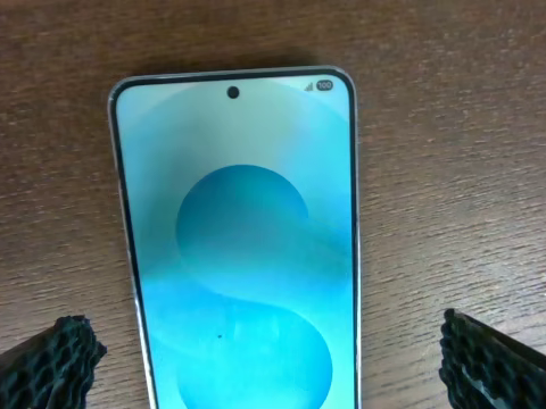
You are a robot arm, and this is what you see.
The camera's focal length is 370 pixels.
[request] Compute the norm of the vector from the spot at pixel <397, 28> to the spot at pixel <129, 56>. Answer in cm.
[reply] ~8.3cm.
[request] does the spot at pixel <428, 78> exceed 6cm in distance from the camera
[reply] Yes.
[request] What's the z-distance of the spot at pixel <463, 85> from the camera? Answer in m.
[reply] ~0.120m.
